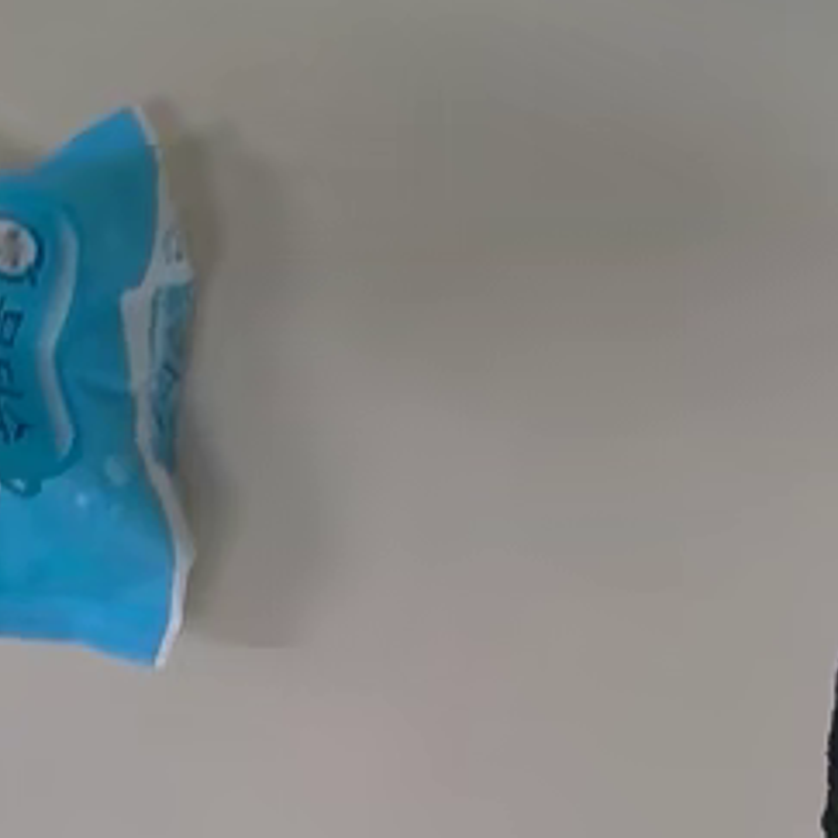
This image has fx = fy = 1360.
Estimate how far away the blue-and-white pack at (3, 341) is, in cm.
32.1
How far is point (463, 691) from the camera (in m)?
0.359
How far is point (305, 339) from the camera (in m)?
0.373
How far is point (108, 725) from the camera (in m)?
0.354
